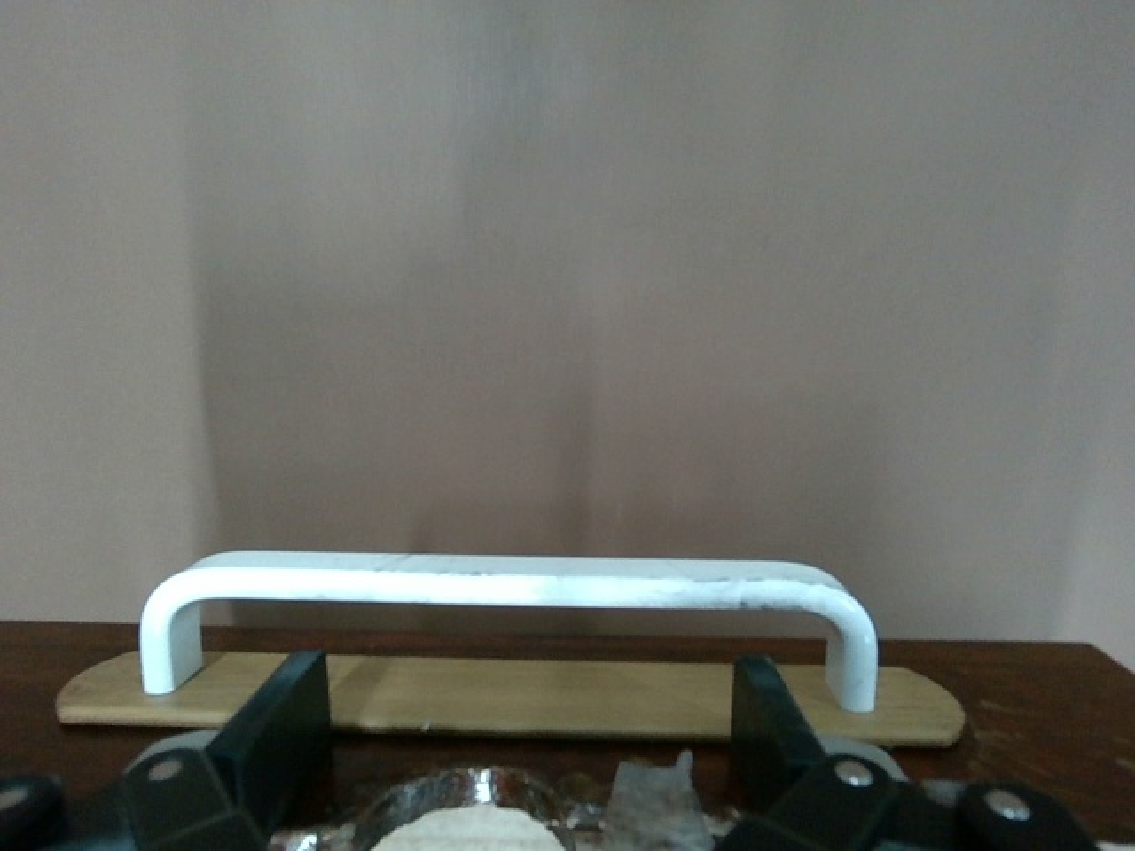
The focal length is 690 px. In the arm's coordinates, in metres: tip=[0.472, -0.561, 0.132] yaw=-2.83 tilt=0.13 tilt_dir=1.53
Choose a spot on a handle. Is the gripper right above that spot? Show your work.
Handle: at (506, 594)
Where the gripper would land: (529, 692)
Gap right in the picture ~ -0.005 m
Gap up in the picture ~ 0.025 m
Picture right, in the arm's axes = (cos(yaw), sin(yaw)) = (cos(-2.83), sin(-2.83)) = (-0.952, -0.307)
Picture up, in the arm's axes = (-sin(yaw), cos(yaw)) = (0.307, -0.952)
Move = gap right * picture right + gap up * picture up = -0.005 * (-0.952, -0.307) + 0.025 * (0.307, -0.952) = (0.012, -0.022) m
Target = tip + move = (0.472, -0.561) + (0.012, -0.022) = (0.484, -0.583) m
Length of the move = sqrt(0.012**2 + (-0.022)**2) = 0.025 m
Lined up (within 0.02 m)? 0.025 >= 0.02, so no
